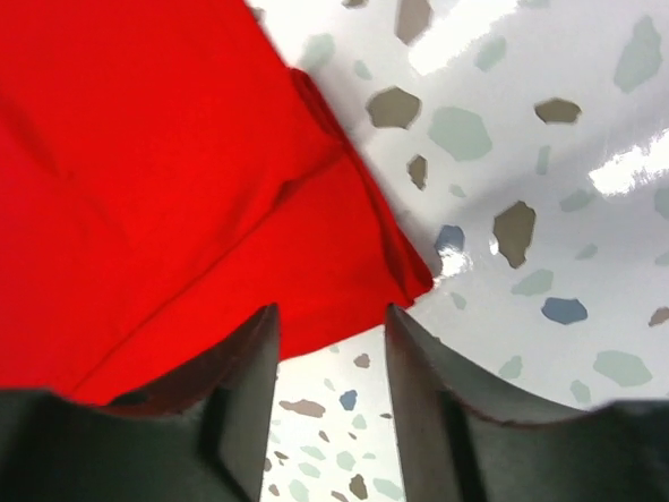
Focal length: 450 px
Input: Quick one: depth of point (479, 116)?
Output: 0.160 m
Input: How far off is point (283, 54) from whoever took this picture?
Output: 0.183 m
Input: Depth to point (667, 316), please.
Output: 0.156 m
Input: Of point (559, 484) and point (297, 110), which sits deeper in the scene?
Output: point (297, 110)
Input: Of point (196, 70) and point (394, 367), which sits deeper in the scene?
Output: point (196, 70)
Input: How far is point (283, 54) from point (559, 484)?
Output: 0.181 m
